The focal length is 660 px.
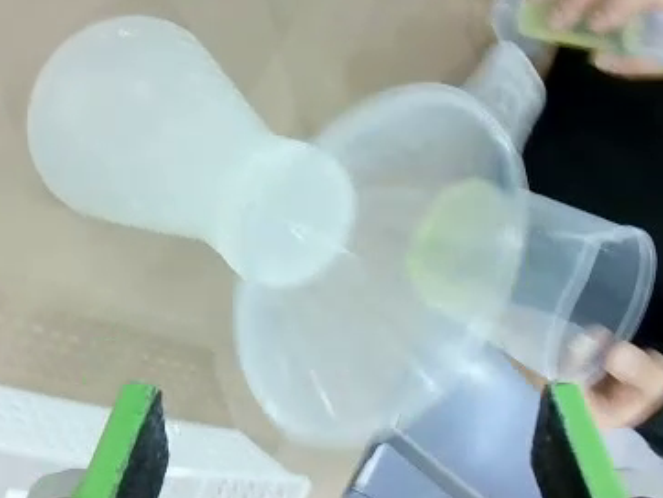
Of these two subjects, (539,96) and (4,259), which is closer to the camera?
(4,259)

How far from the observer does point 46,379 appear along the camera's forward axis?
0.355 meters

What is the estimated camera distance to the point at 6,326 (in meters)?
0.328

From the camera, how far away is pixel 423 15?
1.375ft

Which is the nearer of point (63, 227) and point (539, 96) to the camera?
point (63, 227)

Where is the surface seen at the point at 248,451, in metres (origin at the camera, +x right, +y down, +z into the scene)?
(-0.056, 0.136, 0.427)

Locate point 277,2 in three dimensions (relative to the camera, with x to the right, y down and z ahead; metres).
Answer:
(-0.030, -0.139, 0.353)

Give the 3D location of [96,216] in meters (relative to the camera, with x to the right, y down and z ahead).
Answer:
(-0.125, -0.017, 0.334)

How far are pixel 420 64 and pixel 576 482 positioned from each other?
36.6 centimetres

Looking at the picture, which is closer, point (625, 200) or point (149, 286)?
point (149, 286)

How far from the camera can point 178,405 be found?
0.421 metres

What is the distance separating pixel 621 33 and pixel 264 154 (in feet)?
0.911

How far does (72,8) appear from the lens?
0.949ft

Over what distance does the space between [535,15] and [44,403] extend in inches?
15.85

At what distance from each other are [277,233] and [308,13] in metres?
0.212

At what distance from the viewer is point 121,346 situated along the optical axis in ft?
1.238

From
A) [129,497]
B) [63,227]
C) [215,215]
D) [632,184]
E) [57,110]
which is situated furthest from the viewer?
[632,184]

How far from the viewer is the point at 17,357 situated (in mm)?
338

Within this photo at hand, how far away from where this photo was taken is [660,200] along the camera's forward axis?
48.2 centimetres

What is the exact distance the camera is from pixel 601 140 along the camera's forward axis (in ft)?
1.701

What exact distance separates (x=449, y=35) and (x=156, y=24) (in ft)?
0.697

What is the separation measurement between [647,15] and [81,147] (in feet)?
1.078

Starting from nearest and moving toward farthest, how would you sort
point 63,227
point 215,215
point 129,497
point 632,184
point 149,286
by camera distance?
point 129,497 → point 215,215 → point 63,227 → point 149,286 → point 632,184
